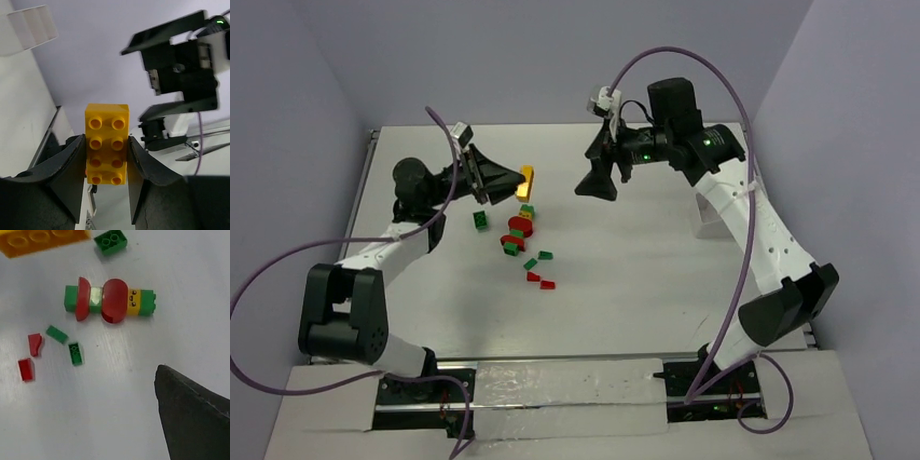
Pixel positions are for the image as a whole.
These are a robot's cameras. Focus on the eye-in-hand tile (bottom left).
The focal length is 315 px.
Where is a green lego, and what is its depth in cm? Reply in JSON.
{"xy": [110, 239], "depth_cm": 51.6}
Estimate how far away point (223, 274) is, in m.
0.505
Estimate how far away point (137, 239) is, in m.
0.535
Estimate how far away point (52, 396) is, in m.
0.472
